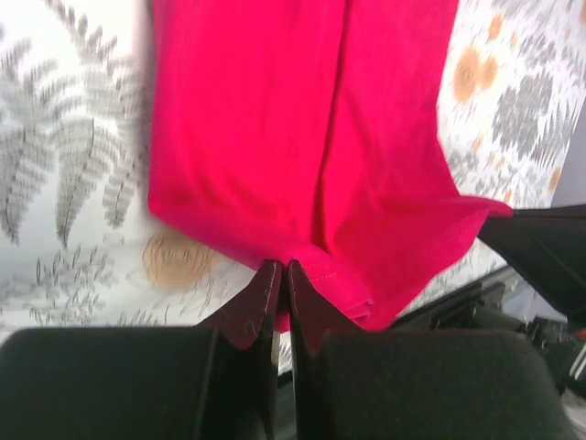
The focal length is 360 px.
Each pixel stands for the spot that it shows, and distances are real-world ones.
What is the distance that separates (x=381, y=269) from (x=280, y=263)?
0.100 m

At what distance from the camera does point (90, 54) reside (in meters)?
0.141

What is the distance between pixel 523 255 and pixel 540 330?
10.17 inches

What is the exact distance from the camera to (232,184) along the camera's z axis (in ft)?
0.614

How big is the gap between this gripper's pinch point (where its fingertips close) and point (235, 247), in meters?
0.026

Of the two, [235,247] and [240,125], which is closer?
[235,247]

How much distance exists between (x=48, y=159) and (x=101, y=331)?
138 millimetres

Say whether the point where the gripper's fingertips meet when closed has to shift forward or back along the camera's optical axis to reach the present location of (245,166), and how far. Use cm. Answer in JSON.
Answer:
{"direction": "forward", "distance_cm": 4.4}

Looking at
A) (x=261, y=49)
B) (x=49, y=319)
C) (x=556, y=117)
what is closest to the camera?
(x=49, y=319)

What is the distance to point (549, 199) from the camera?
1.891 feet

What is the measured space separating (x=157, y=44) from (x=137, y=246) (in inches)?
3.65

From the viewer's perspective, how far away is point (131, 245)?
17.4 centimetres

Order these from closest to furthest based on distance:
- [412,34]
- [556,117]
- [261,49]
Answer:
[261,49] → [412,34] → [556,117]

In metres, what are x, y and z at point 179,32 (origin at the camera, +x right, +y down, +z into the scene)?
(-0.046, -0.082, 0.153)

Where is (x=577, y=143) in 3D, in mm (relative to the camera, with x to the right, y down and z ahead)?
(476, -130, 580)

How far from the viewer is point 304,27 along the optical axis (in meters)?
0.194

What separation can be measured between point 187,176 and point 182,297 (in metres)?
0.072

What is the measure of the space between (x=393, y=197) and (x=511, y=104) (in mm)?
242

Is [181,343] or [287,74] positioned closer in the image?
[181,343]

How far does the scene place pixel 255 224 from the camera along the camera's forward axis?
174 millimetres

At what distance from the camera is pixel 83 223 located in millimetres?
158

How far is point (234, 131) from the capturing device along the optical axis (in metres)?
0.186

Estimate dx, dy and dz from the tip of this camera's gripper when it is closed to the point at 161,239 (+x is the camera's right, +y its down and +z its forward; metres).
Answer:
(-0.062, -0.010, 0.034)

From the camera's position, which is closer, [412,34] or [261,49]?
[261,49]

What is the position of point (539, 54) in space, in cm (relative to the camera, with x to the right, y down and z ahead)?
(28.4, -18.8, 39.6)

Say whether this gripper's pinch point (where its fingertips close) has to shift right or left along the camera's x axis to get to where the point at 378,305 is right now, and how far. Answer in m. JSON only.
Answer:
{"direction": "right", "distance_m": 0.057}

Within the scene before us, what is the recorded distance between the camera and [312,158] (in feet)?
0.729
